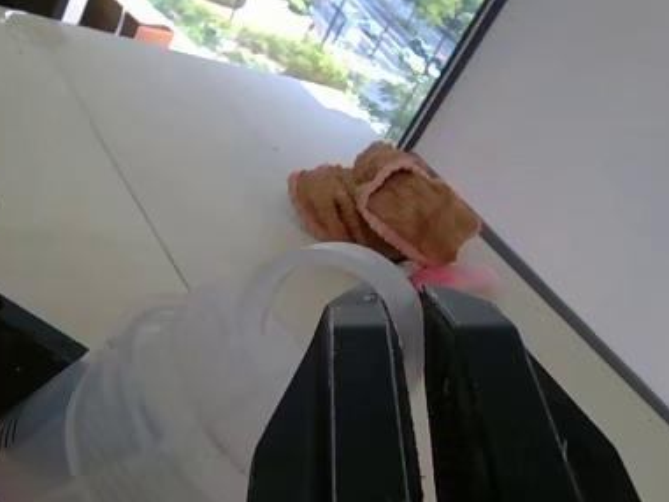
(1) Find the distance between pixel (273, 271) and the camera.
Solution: 122 mm
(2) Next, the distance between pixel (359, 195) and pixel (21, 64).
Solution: 301 mm
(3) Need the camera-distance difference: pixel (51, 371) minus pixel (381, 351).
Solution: 75 mm
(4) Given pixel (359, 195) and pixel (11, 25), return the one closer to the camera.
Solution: Pixel (359, 195)
